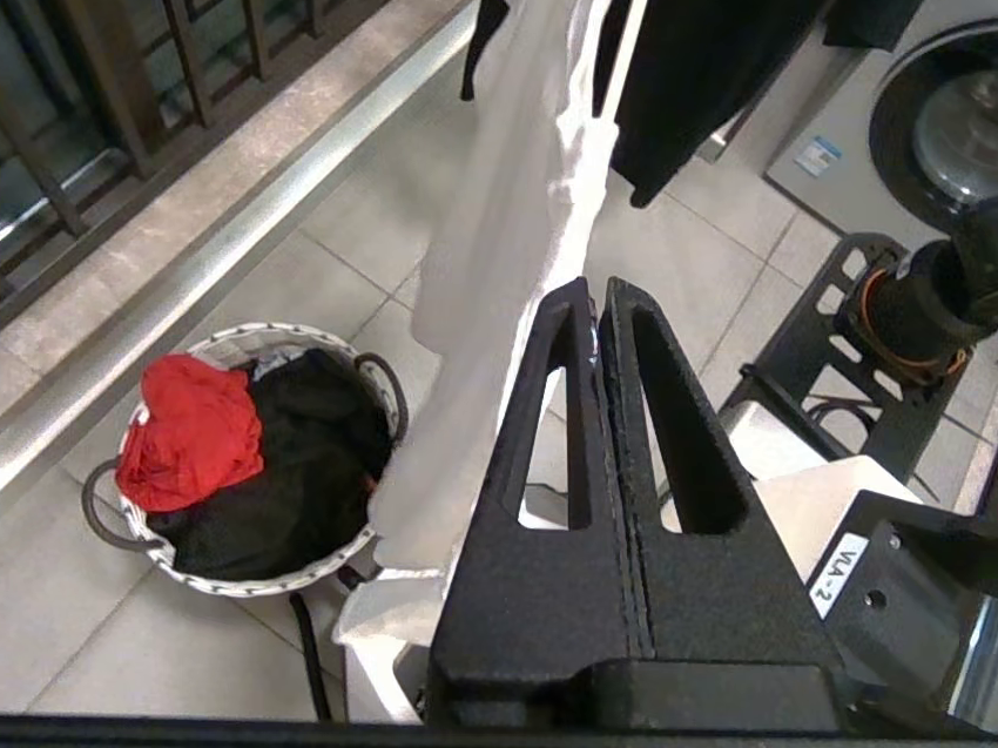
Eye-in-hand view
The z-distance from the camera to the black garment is 104.0 cm.
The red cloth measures 17.7 cm across.
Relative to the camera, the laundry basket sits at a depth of 96.8 cm.
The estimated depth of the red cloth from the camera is 98.0 cm.
